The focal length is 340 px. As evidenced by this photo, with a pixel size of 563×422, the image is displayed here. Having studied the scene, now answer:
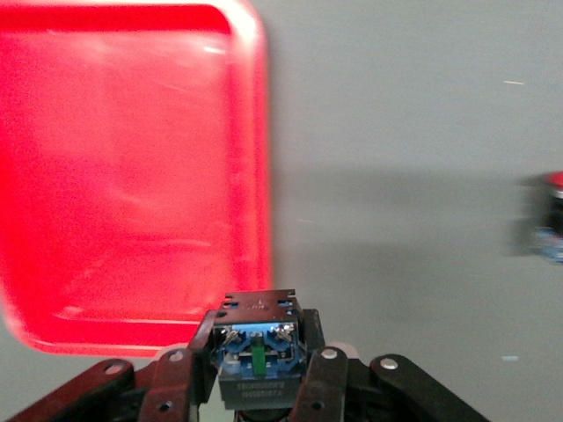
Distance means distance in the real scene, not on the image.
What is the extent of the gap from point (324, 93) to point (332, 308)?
0.698 feet

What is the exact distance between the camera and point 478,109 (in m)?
0.283

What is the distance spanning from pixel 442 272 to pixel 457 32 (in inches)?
8.46

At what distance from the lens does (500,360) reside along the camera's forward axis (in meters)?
0.371

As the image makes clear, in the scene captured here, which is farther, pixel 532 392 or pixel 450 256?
pixel 532 392

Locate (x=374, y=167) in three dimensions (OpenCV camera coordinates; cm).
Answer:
(8.0, -4.2, 30.4)

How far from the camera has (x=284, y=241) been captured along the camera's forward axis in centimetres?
33.2

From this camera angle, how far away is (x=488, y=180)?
304mm

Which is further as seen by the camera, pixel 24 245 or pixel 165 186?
pixel 24 245

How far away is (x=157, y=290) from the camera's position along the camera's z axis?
0.359 meters

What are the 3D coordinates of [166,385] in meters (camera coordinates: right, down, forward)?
(-0.034, 0.049, 0.097)

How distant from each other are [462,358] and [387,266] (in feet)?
0.479

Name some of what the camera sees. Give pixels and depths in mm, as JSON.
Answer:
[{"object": "red tray", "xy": [132, 175], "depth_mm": 315}, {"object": "red button", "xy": [550, 220], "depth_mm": 296}, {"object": "dark-bodied button", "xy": [258, 338], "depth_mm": 130}]

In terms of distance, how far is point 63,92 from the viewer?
0.293 metres

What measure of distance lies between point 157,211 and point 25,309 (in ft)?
0.612

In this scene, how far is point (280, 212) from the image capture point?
32.2 cm

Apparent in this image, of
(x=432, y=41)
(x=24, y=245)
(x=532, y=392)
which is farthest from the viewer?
(x=532, y=392)

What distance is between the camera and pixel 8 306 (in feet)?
1.146
